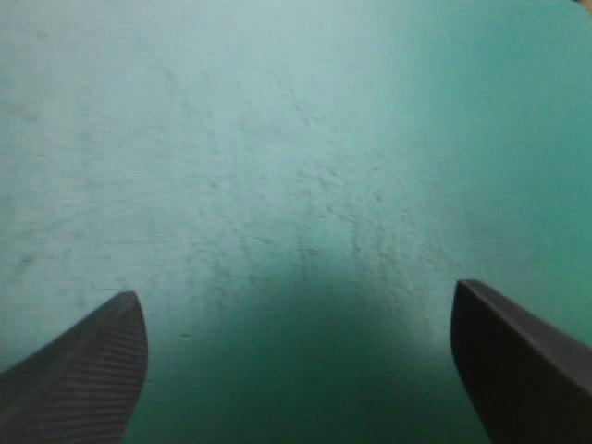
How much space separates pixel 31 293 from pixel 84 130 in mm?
99

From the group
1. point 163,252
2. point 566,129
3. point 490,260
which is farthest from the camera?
point 566,129

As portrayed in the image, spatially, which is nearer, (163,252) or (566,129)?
(163,252)

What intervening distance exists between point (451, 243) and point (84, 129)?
32.1cm

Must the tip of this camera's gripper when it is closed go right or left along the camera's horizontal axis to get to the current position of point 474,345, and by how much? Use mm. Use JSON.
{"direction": "right", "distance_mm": 40}

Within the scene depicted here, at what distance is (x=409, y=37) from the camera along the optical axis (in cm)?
49.7

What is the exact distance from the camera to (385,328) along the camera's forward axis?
35.2 centimetres

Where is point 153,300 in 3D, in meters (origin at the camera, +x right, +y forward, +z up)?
(-0.081, 0.267, -0.059)

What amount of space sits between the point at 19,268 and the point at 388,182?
28.6 cm

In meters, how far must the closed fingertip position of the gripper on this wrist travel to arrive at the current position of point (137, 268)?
0.174

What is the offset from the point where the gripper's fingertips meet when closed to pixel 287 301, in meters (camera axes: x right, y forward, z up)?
(-0.005, 0.194, -0.039)

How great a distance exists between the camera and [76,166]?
269mm

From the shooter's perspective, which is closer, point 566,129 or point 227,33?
point 227,33

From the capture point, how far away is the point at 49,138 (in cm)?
26.7

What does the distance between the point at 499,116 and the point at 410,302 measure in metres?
0.293

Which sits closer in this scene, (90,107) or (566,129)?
(90,107)

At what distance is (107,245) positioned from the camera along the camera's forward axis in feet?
0.864

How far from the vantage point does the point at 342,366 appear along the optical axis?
32.0 centimetres

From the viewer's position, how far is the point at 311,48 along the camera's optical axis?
0.409m

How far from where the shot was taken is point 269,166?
0.344 m

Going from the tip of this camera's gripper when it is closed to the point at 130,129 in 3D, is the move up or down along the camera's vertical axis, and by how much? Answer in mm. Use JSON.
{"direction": "up", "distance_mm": 76}

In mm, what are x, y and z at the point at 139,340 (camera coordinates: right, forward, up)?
(-38, 115, -35)

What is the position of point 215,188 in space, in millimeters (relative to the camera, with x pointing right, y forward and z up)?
(-53, 313, 7)

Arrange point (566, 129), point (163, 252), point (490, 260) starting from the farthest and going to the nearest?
point (566, 129), point (490, 260), point (163, 252)

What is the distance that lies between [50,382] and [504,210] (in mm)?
491

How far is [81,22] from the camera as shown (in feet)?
0.986
